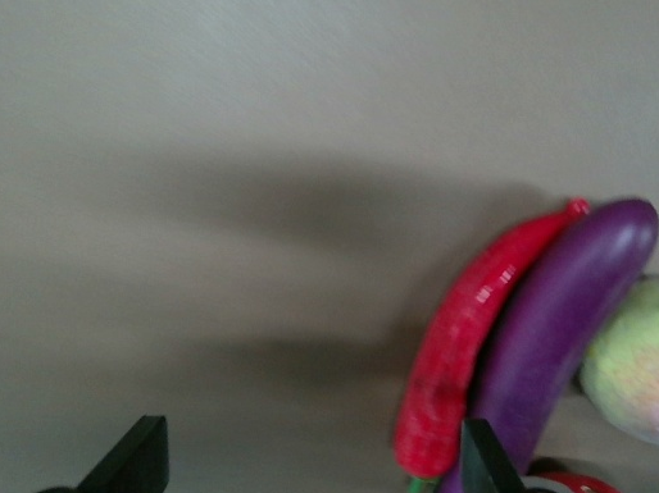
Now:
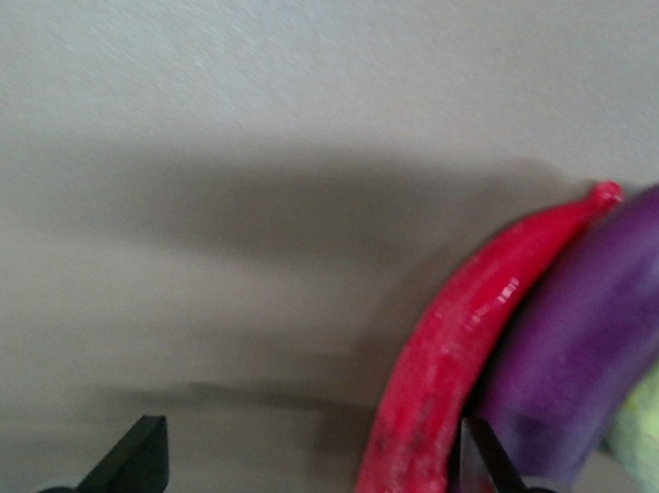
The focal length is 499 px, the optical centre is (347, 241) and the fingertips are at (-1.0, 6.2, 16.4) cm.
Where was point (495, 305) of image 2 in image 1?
[499, 284]
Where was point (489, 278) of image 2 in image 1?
[494, 265]
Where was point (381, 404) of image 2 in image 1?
[418, 353]
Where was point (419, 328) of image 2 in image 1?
[445, 299]
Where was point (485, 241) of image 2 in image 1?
[491, 238]
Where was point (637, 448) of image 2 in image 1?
[596, 382]
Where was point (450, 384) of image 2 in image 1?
[469, 338]
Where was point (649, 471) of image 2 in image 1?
[604, 397]
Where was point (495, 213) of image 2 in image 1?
[498, 218]
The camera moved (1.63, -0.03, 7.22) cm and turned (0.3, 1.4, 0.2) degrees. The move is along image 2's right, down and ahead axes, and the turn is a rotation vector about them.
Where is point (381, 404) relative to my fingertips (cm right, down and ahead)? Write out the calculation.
Same point in image 1: (418, 353)
Lens distortion: small
Without the rotation = (418, 353) rotated by (-0.3, -1.4, -0.2) degrees = (406, 355)
Shift in y = 355 - 404 = -49 px
Pixels from centre = 355 - 241 = 114 px
Depth = (focal length * move down - pixels from centre * move ahead) / shift = (499 * (-0.03) - 114 * 7.22) / (-49) = (-14.97 - 823.08) / (-49) = -838.05 / (-49) = 17.1 cm
Right of the camera = (x - centre x) * depth / focal length = (381 - 347) * 17.1 / 499 = 1.2 cm
Down from the camera = (y - centre y) * depth / focal length = (404 - 241) * 17.1 / 499 = 5.6 cm
Offset = (right, down, depth) - fingertips = (1.2, 5.6, 17.1) - (-1.0, 6.2, 16.4) = (2.2, -0.6, 0.7) cm
Between the fingers? maybe
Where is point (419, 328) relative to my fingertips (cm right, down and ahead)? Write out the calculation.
Same point in image 1: (445, 299)
Lens distortion: small
Without the rotation = (445, 299) rotated by (-0.3, -1.4, -0.2) degrees = (433, 301)
Shift in y = 301 - 328 = -27 px
Pixels from centre = 301 - 241 = 60 px
Depth = (focal length * move down - pixels from centre * move ahead) / shift = (499 * (-0.03) - 60 * 7.22) / (-27) = (-14.97 - 433.2) / (-27) = -448.17 / (-27) = 16.6 cm
Right of the camera = (x - centre x) * depth / focal length = (419 - 347) * 16.6 / 499 = 2.4 cm
Down from the camera = (y - centre y) * depth / focal length = (328 - 241) * 16.6 / 499 = 2.9 cm
Offset = (right, down, depth) - fingertips = (2.4, 2.9, 16.6) - (-1.0, 6.2, 16.4) = (3.4, -3.3, 0.2) cm
Between the fingers? no
